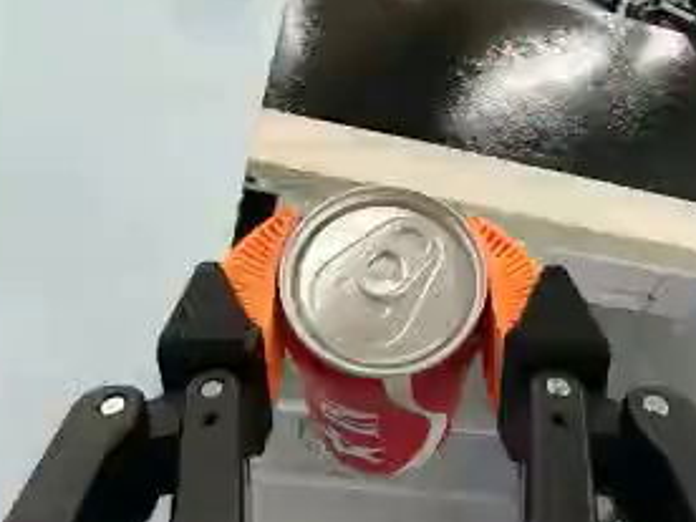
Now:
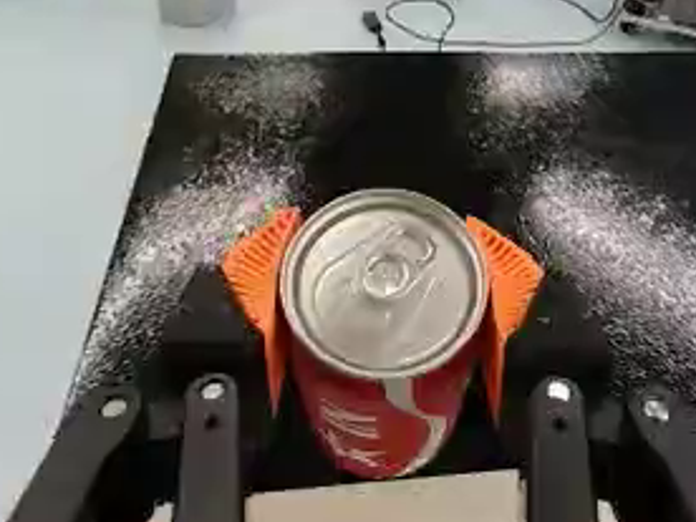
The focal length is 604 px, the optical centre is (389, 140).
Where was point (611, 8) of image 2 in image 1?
hidden
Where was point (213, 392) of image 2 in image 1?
on the gripper
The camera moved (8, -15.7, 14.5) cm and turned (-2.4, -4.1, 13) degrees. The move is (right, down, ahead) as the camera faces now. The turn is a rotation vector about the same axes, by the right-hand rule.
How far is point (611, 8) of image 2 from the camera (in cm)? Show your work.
Match in image 1: hidden, so can't triangulate
Depth ≈ 245.5 cm
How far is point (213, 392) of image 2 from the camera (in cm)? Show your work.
Match in image 1: it moves with the camera, so can't triangulate
Depth ≈ 12.3 cm
